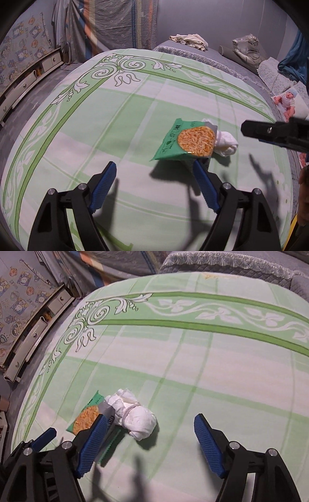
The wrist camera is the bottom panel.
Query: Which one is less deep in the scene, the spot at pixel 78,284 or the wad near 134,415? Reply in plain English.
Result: Out of the spot at pixel 78,284 and the wad near 134,415, closest to the camera is the wad near 134,415.
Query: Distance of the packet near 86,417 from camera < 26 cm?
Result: yes
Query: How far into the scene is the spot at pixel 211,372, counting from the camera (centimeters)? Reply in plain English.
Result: The distance from the camera to the spot at pixel 211,372 is 17.6 cm.
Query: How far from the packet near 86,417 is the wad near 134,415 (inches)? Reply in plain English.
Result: The wad near 134,415 and the packet near 86,417 are 2.3 in apart.
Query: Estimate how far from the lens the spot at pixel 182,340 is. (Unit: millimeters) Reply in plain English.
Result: The spot at pixel 182,340 lies at roughly 213 mm from the camera.
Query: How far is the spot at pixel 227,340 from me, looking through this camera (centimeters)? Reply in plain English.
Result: The spot at pixel 227,340 has a depth from the camera of 18.7 cm.
